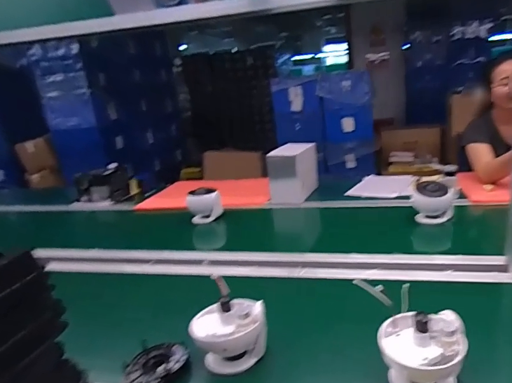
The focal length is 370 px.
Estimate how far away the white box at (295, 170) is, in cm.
151.1
